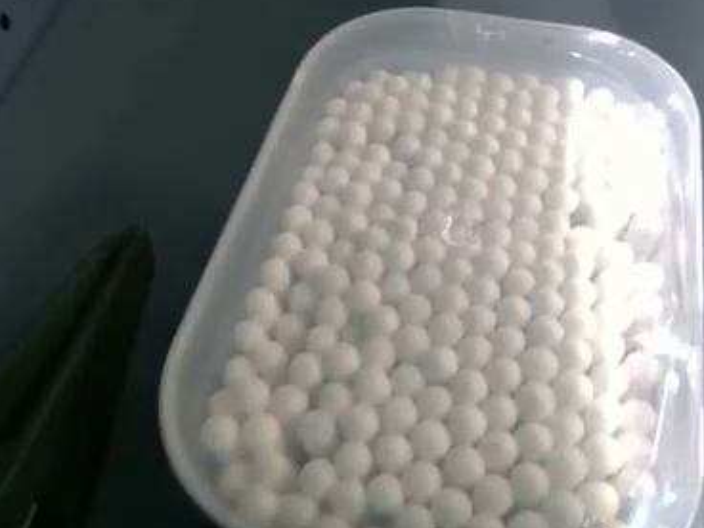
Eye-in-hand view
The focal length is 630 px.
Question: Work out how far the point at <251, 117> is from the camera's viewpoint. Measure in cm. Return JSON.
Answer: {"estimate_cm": 20.8}

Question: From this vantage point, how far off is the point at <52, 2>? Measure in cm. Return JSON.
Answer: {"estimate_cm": 25.7}

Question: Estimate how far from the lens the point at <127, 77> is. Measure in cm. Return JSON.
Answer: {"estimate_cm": 23.0}

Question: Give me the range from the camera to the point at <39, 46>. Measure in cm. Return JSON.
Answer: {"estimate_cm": 25.0}

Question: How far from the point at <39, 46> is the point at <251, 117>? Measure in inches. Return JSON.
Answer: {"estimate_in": 4.2}

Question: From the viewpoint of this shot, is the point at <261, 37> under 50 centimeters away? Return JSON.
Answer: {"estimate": true}

